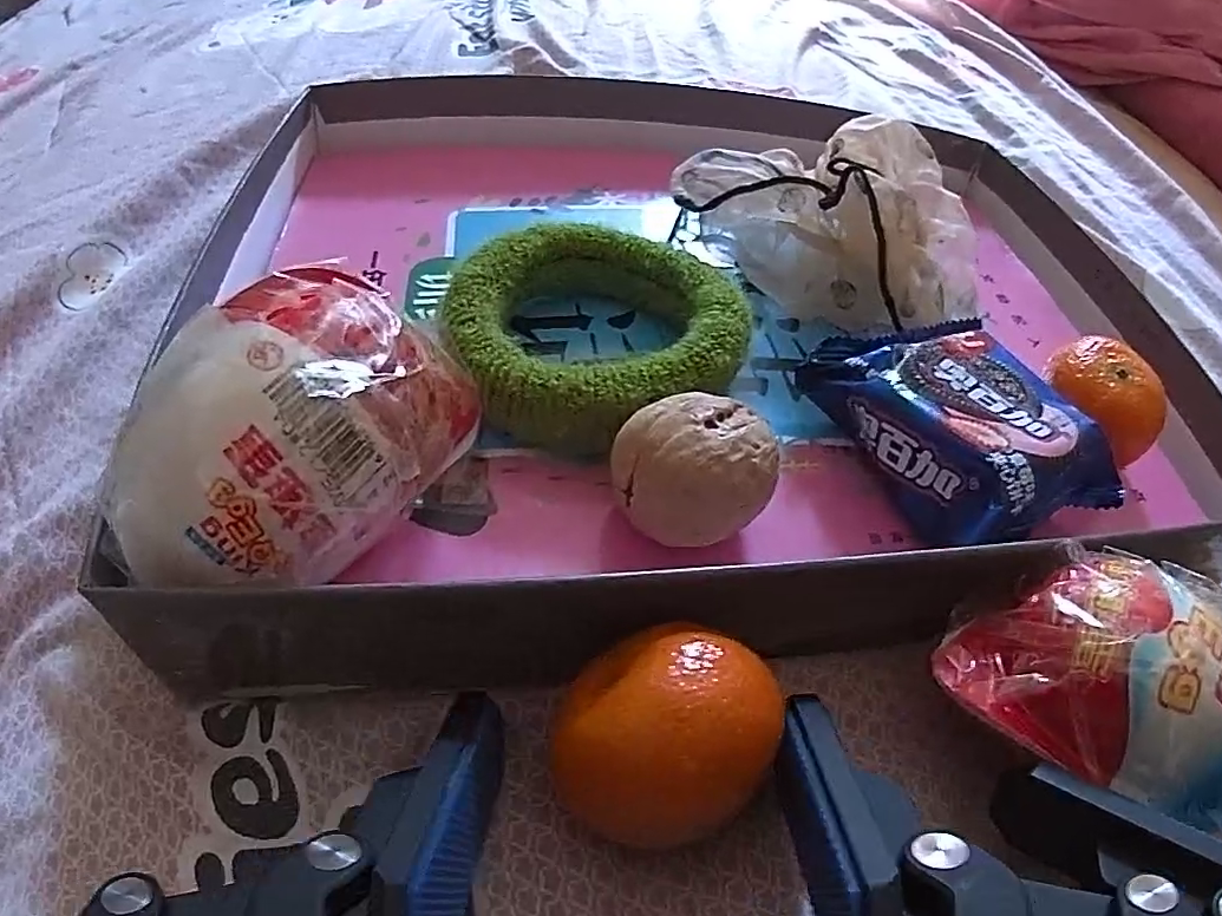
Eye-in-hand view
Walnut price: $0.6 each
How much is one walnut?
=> $0.6
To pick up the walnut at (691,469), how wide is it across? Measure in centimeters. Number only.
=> 3.3
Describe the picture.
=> A gripper is around an orange fruit in front of a shallow box holding packaged snacks, a walnut, a green ring, a small orange fruit and a clear bag, all on a patterned cloth.
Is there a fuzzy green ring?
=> Yes, there is a fuzzy green ring in the picture.
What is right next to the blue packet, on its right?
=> A small orange fruit.
